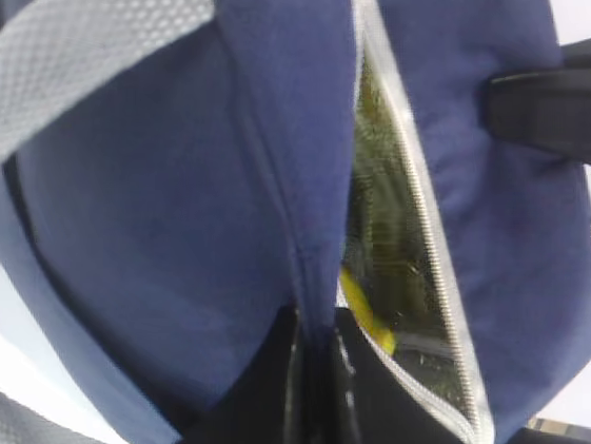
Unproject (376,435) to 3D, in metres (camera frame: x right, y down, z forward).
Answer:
(0.011, 0.028, 0.070)

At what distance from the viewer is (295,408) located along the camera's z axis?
0.081 metres

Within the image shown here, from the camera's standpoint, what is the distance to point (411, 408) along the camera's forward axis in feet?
0.255

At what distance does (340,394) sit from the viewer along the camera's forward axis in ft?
0.272

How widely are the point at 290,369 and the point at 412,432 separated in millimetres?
25

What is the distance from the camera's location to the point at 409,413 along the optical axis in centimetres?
7.6

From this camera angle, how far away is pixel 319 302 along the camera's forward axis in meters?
0.100

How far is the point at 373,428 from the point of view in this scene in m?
0.072

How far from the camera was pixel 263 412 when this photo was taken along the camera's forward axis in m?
0.076

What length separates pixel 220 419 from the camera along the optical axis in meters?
0.075

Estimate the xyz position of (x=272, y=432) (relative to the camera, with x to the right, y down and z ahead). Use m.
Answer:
(-0.003, 0.028, 0.071)

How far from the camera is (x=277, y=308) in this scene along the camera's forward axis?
12.2 centimetres

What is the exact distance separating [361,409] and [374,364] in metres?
0.014

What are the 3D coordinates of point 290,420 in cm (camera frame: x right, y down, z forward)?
(-0.1, 2.8, 7.6)
